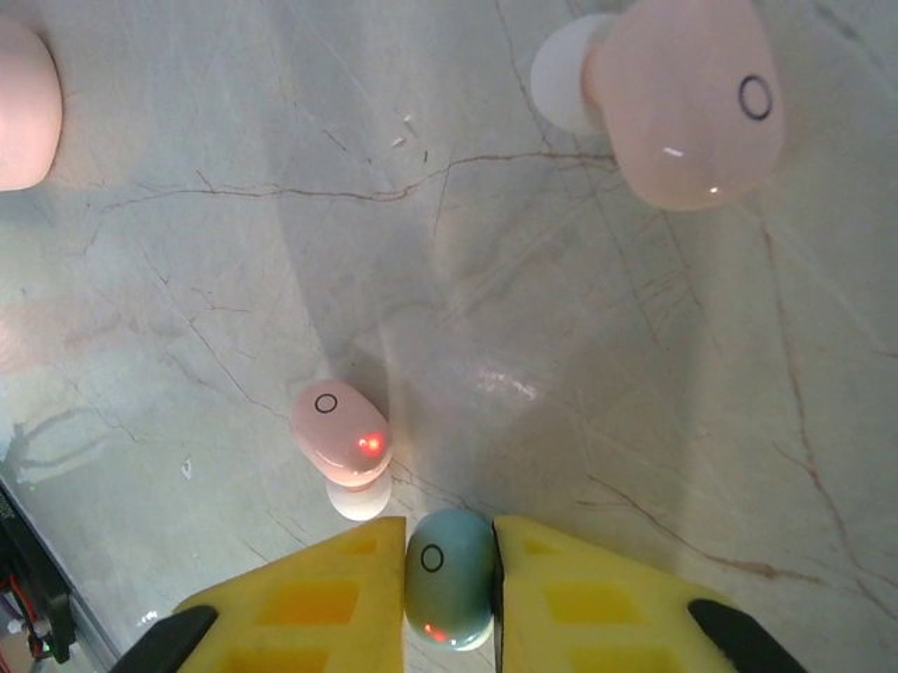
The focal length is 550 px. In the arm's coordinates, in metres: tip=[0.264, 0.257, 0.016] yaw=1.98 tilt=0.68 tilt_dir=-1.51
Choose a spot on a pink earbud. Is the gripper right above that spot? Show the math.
Pink earbud: pixel (678, 73)
Going straight down, the gripper lands at: (451, 546)
Error right in the image ≈ 0.033 m
Error up in the image ≈ 0.069 m
Image right, in the arm's axes = (cos(yaw), sin(yaw)) = (cos(1.98), sin(1.98)) = (-0.398, 0.917)
Image up, in the arm's axes = (-sin(yaw), cos(yaw)) = (-0.917, -0.398)
Move = error right × image right + error up × image up = 0.033 × (-0.398, 0.917) + 0.069 × (-0.917, -0.398) = (-0.076, 0.003) m
Goal = tip + move = (0.264, 0.257) + (-0.076, 0.003) = (0.188, 0.260) m
Distance to move = √((-0.076)² + 0.003²) = 0.076 m
Lined up (within 0.02 m)? 0.076 ≥ 0.02, so no
